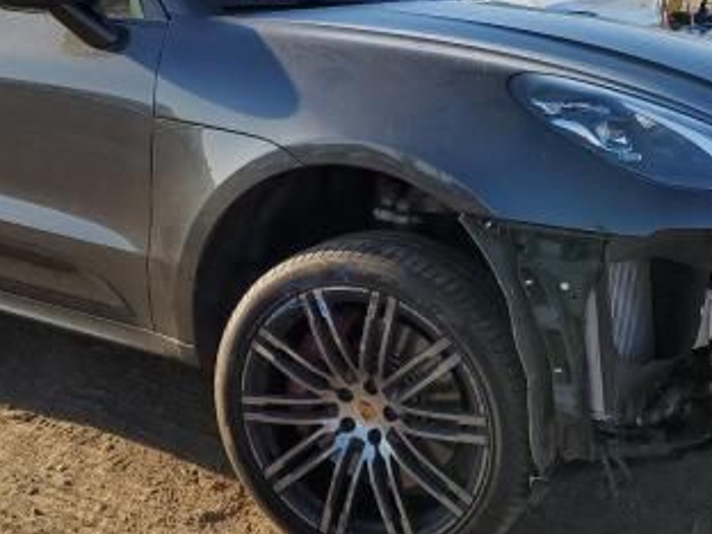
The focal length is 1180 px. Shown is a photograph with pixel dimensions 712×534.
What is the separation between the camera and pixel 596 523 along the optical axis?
3267 millimetres

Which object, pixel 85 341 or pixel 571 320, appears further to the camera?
pixel 85 341

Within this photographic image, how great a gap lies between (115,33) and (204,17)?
245mm

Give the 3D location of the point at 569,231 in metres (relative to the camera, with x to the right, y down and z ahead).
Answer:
(0.45, -0.08, 2.52)

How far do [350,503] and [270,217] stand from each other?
740mm

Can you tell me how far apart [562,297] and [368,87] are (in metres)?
0.66

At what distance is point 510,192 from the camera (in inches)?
101

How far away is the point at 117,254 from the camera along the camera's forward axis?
3117 millimetres

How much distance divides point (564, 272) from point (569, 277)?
13 millimetres

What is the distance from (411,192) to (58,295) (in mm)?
1082

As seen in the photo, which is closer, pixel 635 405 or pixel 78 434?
pixel 635 405

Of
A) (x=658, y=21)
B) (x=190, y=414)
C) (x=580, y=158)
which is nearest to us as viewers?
(x=580, y=158)

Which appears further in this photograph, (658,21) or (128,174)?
(658,21)

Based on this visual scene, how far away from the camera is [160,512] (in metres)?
3.16

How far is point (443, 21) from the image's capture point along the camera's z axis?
124 inches

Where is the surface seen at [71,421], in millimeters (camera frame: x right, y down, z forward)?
(-887, 481, 3651)

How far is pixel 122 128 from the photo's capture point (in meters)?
3.03

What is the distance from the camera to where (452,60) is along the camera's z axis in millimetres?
2763

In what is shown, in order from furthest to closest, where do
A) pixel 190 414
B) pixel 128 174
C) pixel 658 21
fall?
pixel 658 21, pixel 190 414, pixel 128 174

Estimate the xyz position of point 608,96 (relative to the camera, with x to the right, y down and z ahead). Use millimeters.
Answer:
(565, -384, 2702)

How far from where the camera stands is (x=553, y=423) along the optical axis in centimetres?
264

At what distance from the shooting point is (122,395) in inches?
151

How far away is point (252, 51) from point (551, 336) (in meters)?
1.02
